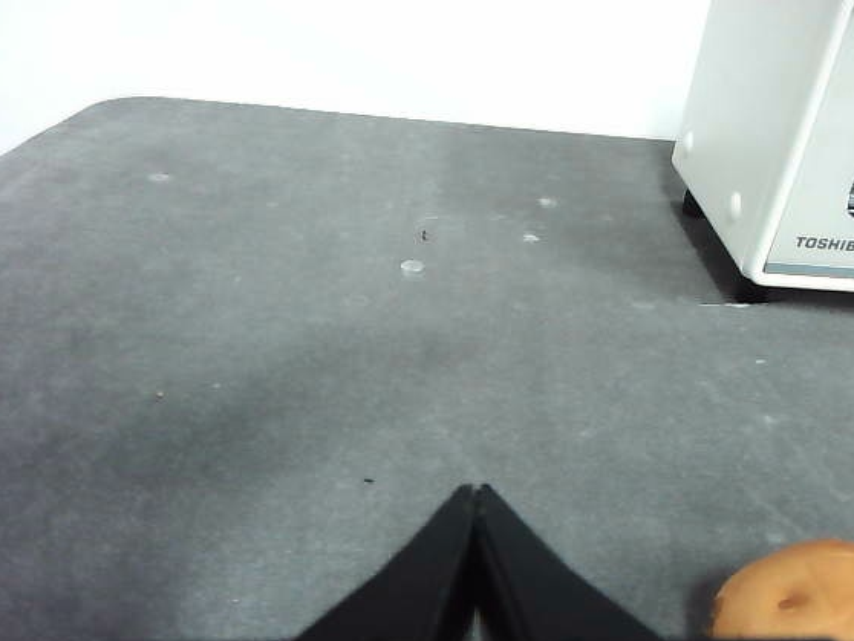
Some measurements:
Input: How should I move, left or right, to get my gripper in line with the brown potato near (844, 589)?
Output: Should be right.
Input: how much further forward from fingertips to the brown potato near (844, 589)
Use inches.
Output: Around 2.3 in forward.
